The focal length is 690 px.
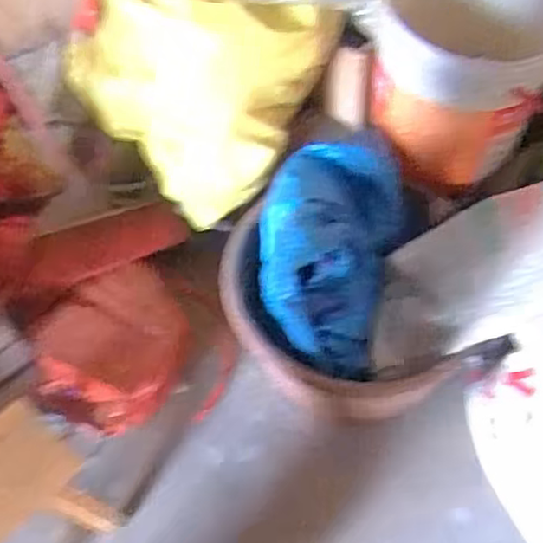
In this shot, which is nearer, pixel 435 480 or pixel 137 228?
pixel 435 480

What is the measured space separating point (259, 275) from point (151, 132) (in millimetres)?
381

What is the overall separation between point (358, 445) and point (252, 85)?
2.066ft

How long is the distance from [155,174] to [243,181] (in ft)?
0.595

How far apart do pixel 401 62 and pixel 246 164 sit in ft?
1.131

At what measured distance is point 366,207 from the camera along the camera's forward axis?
1.147 meters

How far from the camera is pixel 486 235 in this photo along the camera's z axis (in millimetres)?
1034

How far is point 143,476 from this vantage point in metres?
1.213

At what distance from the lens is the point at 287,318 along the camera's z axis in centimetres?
105.2

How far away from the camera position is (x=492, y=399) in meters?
1.030

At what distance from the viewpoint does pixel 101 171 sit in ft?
4.722

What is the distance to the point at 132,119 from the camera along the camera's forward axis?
4.261 feet

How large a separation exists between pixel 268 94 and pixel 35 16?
2.048ft

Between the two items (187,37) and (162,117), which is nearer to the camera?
(187,37)

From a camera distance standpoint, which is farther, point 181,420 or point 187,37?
point 181,420

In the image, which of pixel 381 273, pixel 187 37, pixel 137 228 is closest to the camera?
pixel 187 37

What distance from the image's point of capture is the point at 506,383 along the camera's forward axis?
1007 millimetres

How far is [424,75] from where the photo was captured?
1096mm

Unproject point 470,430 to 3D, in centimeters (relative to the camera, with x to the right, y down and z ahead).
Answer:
(30.9, 24.5, 108.4)

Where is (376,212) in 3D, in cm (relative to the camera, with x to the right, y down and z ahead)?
(17.7, -10.0, 116.3)

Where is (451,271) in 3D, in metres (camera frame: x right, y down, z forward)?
(0.284, -0.001, 1.087)

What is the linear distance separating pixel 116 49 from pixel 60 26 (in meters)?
0.356

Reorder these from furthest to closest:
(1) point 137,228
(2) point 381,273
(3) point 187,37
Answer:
(1) point 137,228 > (2) point 381,273 > (3) point 187,37
